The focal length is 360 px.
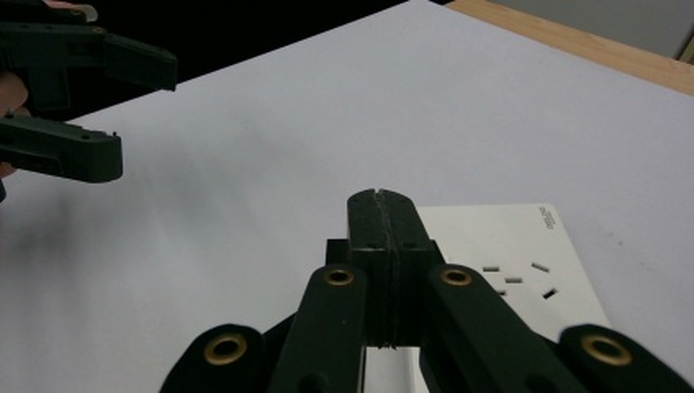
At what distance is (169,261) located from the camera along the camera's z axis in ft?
0.738

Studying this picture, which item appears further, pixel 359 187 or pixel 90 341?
pixel 359 187

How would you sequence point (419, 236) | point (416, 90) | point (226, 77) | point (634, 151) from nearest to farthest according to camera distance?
point (419, 236), point (634, 151), point (416, 90), point (226, 77)

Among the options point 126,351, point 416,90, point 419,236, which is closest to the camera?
point 419,236

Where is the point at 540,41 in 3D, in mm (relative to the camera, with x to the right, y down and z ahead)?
(224, -178, 406)

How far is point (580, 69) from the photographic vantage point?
328 mm

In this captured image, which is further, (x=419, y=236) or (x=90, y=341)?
(x=90, y=341)

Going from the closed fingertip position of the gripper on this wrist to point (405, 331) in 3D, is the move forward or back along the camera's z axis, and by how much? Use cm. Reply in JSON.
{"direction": "back", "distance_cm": 3.4}

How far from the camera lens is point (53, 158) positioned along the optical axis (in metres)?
0.144

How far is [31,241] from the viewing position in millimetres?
248

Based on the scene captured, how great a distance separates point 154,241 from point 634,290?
28.3 centimetres

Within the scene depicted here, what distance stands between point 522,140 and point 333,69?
203mm

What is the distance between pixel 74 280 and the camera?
22.2 cm

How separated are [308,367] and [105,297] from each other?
21.7 centimetres

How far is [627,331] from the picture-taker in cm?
16.9

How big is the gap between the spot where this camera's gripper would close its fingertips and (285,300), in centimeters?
10.9

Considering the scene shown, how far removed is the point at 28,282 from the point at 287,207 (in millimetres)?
169

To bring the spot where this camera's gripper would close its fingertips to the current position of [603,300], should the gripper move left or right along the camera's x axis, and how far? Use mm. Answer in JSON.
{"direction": "right", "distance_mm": 123}

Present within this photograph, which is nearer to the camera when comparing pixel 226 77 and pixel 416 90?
pixel 416 90

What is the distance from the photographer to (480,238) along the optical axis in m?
0.185

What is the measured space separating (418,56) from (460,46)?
1.93 inches

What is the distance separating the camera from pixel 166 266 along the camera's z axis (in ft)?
0.730

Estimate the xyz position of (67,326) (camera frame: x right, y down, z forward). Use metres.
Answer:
(-0.158, 0.074, 0.201)

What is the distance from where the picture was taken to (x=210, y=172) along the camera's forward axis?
0.917ft

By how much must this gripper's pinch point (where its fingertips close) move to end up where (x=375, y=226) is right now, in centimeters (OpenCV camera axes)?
(-0.2, 0.1, -2.7)

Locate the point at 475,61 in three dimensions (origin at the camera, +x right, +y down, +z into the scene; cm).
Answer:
(13.0, -13.6, 35.7)

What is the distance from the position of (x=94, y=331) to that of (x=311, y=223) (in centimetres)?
13.7
